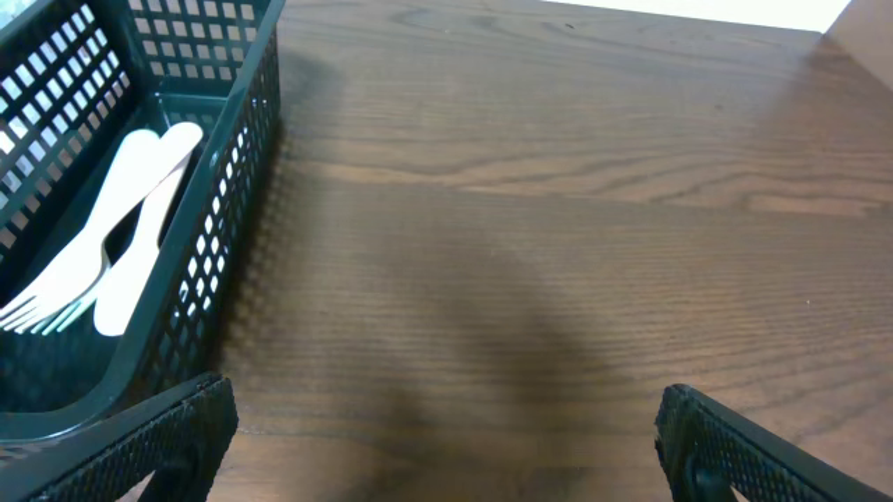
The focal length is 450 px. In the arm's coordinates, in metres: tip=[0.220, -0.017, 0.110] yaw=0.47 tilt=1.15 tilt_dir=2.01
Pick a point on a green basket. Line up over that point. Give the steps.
Green basket: at (119, 64)
Spot straight below the gripper: below the image
Offset right in the image ≈ -0.219 m
Offset up in the image ≈ 0.258 m
Image right, in the arm's axes = (cos(yaw), sin(yaw)) = (cos(0.47), sin(0.47)) = (0.892, 0.453)
Image up, in the arm's axes = (-sin(yaw), cos(yaw)) = (-0.453, 0.892)
Move = offset right · image right + offset up · image up = -0.219 · (0.892, 0.453) + 0.258 · (-0.453, 0.892) = (-0.312, 0.131) m
Target = tip + move = (0.220, -0.017) + (-0.312, 0.131) = (-0.092, 0.114) m
Length of the move = √((-0.312)² + 0.131²) = 0.338 m
Already lined up (within 0.02 m)? 0.338 ≥ 0.02, so no
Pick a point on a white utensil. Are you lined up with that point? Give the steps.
White utensil: at (122, 285)
Spot straight below the gripper: below the image
Offset right in the image ≈ -0.153 m
Offset up in the image ≈ 0.096 m
Image right, in the arm's axes = (cos(yaw), sin(yaw)) = (cos(0.47), sin(0.47)) = (0.892, 0.453)
Image up, in the arm's axes = (-sin(yaw), cos(yaw)) = (-0.453, 0.892)
Move = offset right · image right + offset up · image up = -0.153 · (0.892, 0.453) + 0.096 · (-0.453, 0.892) = (-0.180, 0.016) m
Target = tip + move = (0.220, -0.017) + (-0.180, 0.016) = (0.040, -0.001) m
Length of the move = √((-0.180)² + 0.016²) = 0.181 m
Lined up (within 0.02 m)? 0.181 ≥ 0.02, so no
